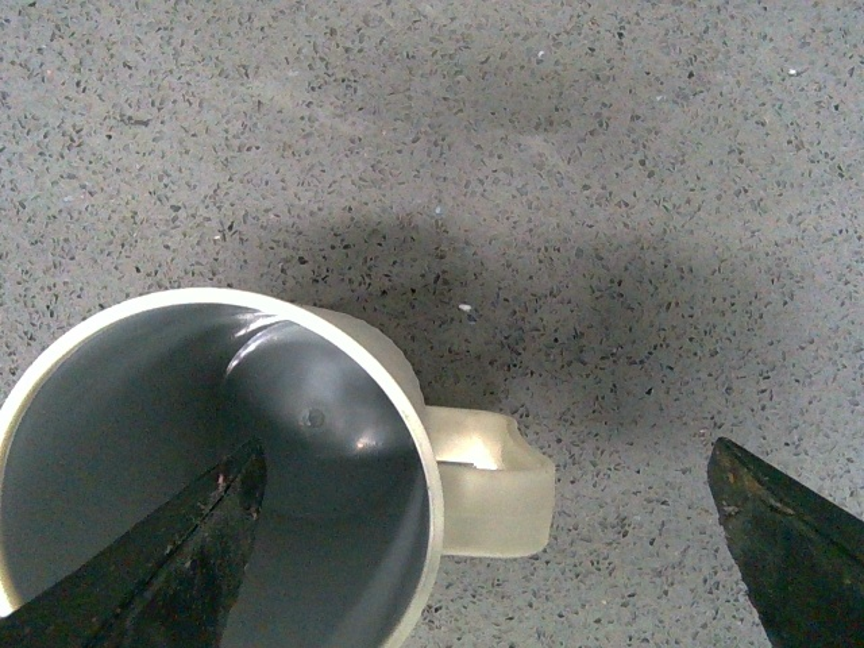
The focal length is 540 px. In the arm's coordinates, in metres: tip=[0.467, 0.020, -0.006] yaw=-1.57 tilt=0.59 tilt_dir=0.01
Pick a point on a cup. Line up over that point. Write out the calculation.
Cup: at (388, 482)
Going straight down, the gripper lands at: (466, 435)
Error right in the image ~ -0.023 m
Error up in the image ~ -0.025 m
Image right, in the arm's axes = (cos(yaw), sin(yaw)) = (cos(-1.57), sin(-1.57)) = (0.001, -1.000)
Image up, in the arm's axes = (-sin(yaw), cos(yaw)) = (1.000, 0.001)
Move = error right * image right + error up * image up = -0.023 * (0.001, -1.000) + (-0.025) * (1.000, 0.001) = (-0.025, 0.023) m
Target = tip + move = (0.467, 0.020) + (-0.025, 0.023) = (0.442, 0.043) m
Length of the move = sqrt((-0.025)**2 + 0.023**2) = 0.034 m
Lined up before moving (within 0.02 m)? 0.034 >= 0.02, so no
